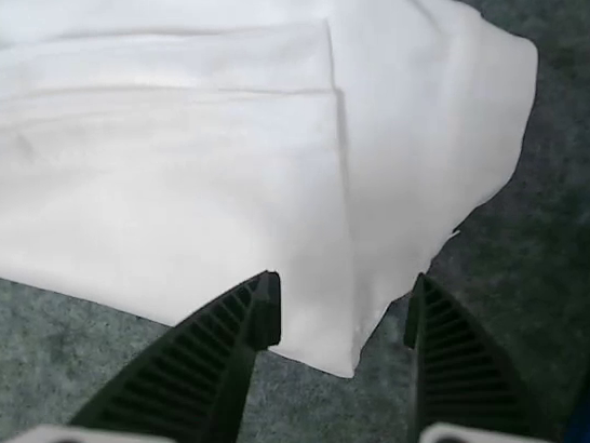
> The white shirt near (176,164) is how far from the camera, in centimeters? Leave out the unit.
16.0
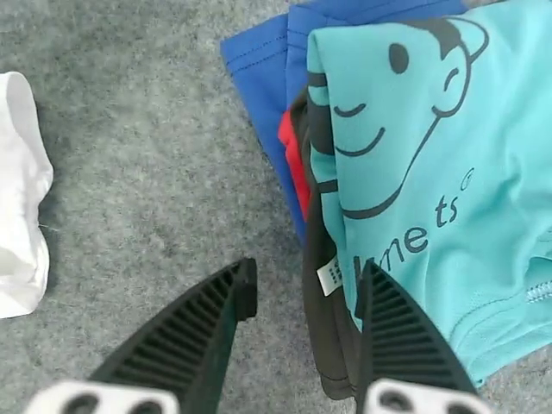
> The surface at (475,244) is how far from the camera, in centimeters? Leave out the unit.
18.0
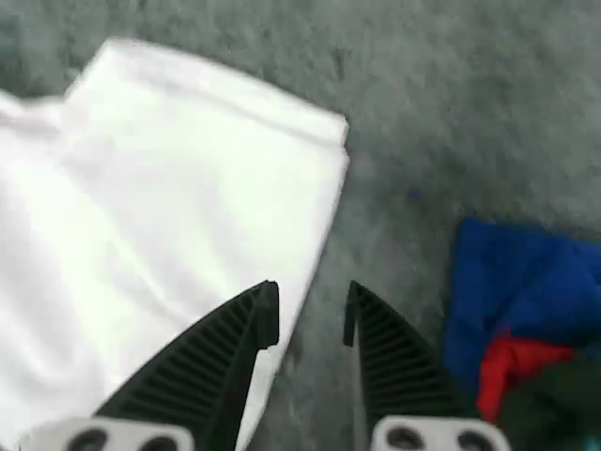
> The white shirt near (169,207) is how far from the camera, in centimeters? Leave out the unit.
19.9
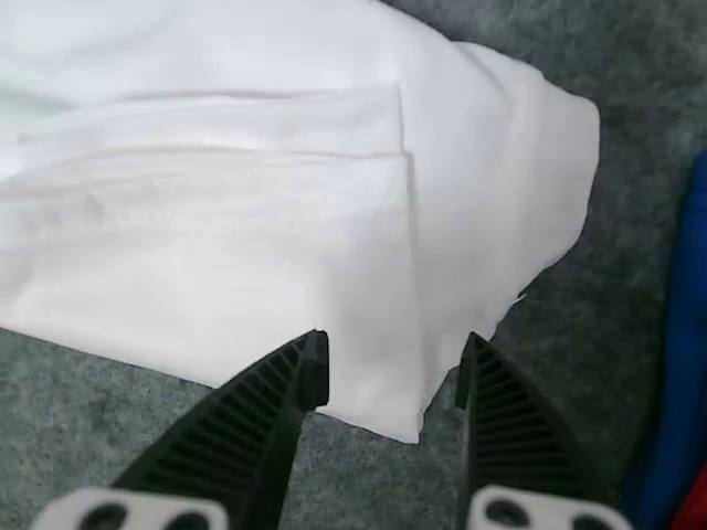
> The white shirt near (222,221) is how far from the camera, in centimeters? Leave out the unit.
15.8
